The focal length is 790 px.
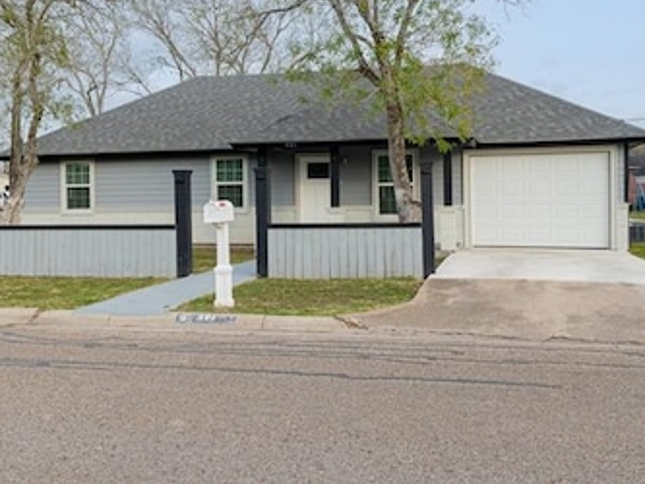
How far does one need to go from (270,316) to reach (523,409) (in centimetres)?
443

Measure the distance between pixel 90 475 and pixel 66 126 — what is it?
61.4 ft

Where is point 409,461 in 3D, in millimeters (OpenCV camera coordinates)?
(498, 1257, 4681)

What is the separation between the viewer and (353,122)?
18.7m

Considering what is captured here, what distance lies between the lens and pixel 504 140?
17387mm

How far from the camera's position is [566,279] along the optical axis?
1196 centimetres

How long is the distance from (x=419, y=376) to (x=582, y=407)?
146 cm

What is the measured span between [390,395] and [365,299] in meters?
4.87

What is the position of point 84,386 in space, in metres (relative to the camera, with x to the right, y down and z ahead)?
(-1.93, 1.16, 6.47)

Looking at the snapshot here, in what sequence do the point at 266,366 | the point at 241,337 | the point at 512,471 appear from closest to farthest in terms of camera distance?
1. the point at 512,471
2. the point at 266,366
3. the point at 241,337

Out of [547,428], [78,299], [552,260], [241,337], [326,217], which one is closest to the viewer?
[547,428]

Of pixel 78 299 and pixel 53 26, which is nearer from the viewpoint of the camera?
pixel 78 299

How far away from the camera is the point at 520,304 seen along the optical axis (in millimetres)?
10344

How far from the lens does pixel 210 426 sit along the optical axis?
5322 millimetres

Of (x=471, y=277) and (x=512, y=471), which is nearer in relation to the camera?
(x=512, y=471)

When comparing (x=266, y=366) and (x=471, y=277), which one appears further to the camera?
(x=471, y=277)

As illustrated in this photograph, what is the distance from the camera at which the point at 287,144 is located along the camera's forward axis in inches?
709

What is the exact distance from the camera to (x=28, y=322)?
981 cm

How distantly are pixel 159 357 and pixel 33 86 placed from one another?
1504cm

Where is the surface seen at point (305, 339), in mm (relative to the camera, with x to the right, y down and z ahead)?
(-194, 1057, 8740)

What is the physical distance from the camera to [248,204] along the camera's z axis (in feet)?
66.3

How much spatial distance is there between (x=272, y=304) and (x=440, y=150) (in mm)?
6895

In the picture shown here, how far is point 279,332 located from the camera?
30.3 feet
